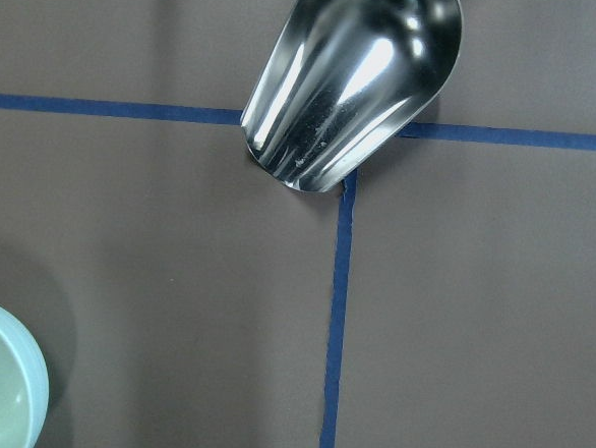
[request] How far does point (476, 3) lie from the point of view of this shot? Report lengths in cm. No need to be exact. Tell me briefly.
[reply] Looking through the camera, point (476, 3) is about 30 cm away.
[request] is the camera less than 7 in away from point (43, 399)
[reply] no
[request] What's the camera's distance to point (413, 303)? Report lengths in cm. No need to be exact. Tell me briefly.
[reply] In camera coordinates, point (413, 303) has a depth of 31 cm.
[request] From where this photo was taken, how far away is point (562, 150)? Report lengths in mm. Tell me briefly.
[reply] Along the camera's viewing axis, point (562, 150) is 304 mm out.
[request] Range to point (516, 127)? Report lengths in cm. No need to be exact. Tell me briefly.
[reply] The distance from the camera to point (516, 127) is 30 cm.
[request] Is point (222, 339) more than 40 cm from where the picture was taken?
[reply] no
